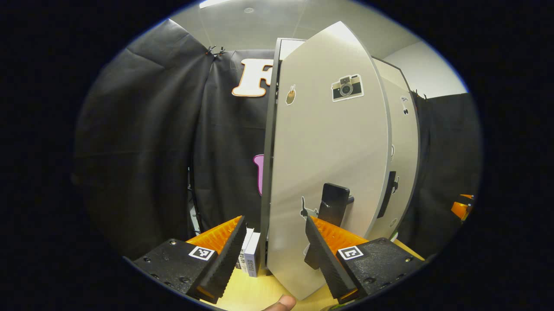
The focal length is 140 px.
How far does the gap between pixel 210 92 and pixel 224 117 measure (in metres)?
0.200

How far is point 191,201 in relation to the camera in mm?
642

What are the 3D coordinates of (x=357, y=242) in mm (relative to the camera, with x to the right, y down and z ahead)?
(60, 72, 71)

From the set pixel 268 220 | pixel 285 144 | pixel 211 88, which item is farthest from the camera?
pixel 211 88

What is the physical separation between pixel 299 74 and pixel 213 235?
1.020 feet

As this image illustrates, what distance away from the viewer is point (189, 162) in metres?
0.611

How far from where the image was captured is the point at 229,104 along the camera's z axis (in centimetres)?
65.0

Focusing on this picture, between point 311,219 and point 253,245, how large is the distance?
43.8cm

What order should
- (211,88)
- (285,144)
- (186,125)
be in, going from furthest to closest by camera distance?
(211,88)
(186,125)
(285,144)

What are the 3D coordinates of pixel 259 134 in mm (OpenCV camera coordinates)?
(-87, -133, 673)

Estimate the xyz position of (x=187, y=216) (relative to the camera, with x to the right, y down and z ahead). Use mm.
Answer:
(-487, 365, 580)

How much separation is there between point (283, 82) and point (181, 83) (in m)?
0.500

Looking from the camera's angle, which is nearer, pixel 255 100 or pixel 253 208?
pixel 255 100

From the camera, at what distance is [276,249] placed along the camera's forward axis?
0.982 feet

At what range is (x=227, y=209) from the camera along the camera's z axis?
0.715 m

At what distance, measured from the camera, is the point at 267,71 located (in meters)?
0.601

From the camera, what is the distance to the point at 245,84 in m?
0.611

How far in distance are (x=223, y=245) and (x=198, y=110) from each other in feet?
2.358

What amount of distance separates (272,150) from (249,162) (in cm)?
39.9

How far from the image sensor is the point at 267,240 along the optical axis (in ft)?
1.154

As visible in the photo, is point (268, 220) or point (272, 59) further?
point (272, 59)

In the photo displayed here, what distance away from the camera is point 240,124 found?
0.670 m
